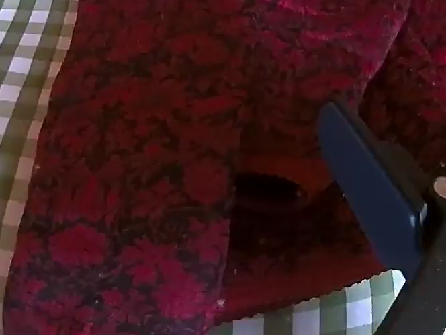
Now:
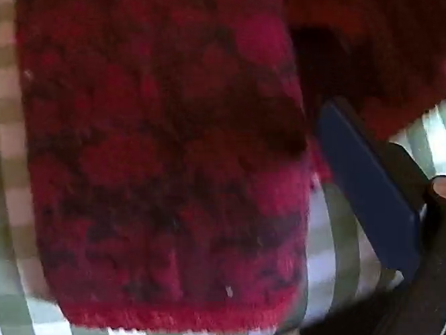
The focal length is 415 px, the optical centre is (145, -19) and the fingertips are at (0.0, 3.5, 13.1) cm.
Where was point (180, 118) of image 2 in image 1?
[125, 227]
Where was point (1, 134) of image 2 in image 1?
[8, 207]
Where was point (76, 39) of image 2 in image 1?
[76, 148]
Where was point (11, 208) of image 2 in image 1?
out of view
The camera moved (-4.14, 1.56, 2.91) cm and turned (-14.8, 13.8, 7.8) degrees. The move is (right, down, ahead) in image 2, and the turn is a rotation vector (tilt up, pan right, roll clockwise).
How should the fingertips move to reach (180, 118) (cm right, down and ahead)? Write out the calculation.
In image 1: (125, 227)
Lens distortion: large, but it has little effect on this depth
Corrected for the turn = (125, 227) rotated by (14.8, -13.8, -7.8) degrees = (54, 111)
Parallax in x = 54 − 180 = -126 px
Pixels from centre = 54 − 145 = -91 px
Depth = (focal length × move right − pixels from centre × move ahead) / parallax = (415 × (-4.14) − (-91) × 2.91) / (-126) = (-1718.1 − (-264.81)) / (-126) = -1453.29 / (-126) = 11.5 cm
Right of the camera ≈ 1.0 cm
Down from the camera ≈ 4.0 cm
Offset = (right, down, depth) − fingertips = (1.0, 4.0, 11.5) − (0.0, 3.5, 13.1) = (1.0, 0.5, -1.6) cm
Between the fingers? yes
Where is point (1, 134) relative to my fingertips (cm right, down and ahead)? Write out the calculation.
In image 1: (8, 207)
Lens distortion: large, but it has little effect on this depth
Corrected for the turn = (8, 207) rotated by (14.8, -13.8, -7.8) degrees = (-66, 120)
Parallax in x = -66 − 1 = -67 px
Pixels from centre = -66 − 145 = -211 px
Depth = (focal length × move right − pixels from centre × move ahead) / parallax = (415 × (-4.14) − (-211) × 2.91) / (-67) = (-1718.1 − (-614.01)) / (-67) = -1104.09 / (-67) = 16.5 cm
Right of the camera ≈ -6.3 cm
Down from the camera ≈ 6.7 cm
Offset = (right, down, depth) − fingertips = (-6.3, 6.7, 16.5) − (0.0, 3.5, 13.1) = (-6.3, 3.2, 3.4) cm
Between the fingers? no
